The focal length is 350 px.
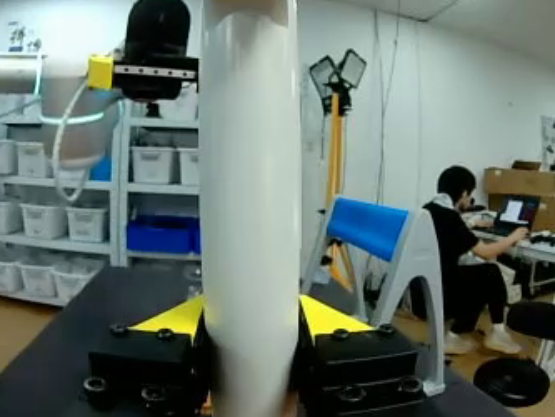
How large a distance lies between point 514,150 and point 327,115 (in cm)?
236.2

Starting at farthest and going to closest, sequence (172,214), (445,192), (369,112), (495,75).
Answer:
(495,75), (369,112), (172,214), (445,192)

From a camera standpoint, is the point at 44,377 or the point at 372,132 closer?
the point at 44,377

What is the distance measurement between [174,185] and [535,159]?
397.0cm

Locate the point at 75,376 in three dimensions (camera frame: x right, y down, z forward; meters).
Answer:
(-0.288, 0.257, 0.414)

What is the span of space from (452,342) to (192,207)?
2.114m

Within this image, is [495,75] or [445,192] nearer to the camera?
[445,192]

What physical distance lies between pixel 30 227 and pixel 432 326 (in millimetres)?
2428

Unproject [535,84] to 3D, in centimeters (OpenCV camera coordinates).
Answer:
(325.2, -141.4, 329.8)

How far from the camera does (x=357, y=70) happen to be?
2.090 meters

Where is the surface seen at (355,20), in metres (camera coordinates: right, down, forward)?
(0.731, -1.660, 2.786)

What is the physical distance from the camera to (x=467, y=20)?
2.762 meters

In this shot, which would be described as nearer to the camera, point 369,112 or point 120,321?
point 120,321

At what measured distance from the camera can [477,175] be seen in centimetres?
316.8

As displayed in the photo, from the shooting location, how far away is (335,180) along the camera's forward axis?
2256mm

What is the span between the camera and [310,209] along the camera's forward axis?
2.816m

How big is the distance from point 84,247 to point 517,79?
4602 millimetres

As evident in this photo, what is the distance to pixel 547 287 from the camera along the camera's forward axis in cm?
264.7

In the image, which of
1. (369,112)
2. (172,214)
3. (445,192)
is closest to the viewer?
(445,192)

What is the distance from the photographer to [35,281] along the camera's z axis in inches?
76.85

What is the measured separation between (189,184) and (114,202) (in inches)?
19.73

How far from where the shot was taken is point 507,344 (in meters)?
1.748

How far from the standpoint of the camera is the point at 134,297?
772 mm
